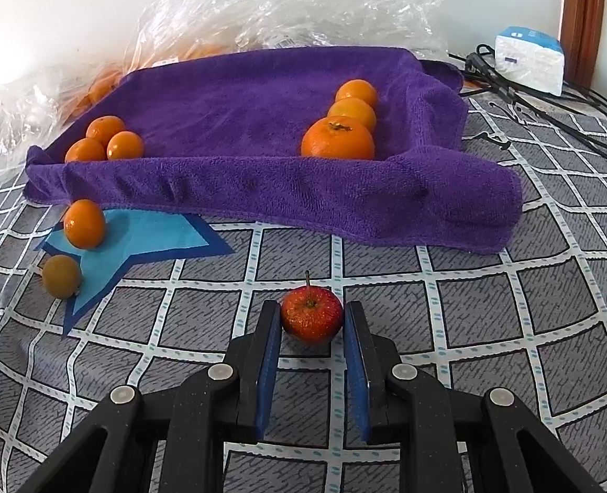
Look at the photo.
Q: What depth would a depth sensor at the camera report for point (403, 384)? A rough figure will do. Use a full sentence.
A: Point (403, 384) appears at a camera distance of 0.07 m.
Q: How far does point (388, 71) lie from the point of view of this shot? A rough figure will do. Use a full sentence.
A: From the viewpoint of this photo, point (388, 71) is 0.26 m away.
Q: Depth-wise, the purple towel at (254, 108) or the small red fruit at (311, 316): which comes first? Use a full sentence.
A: In this photo, of the purple towel at (254, 108) and the small red fruit at (311, 316), the one closer to the camera is the small red fruit.
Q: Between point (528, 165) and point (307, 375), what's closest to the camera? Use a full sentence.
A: Checking point (528, 165) against point (307, 375), the one with less depth is point (307, 375).
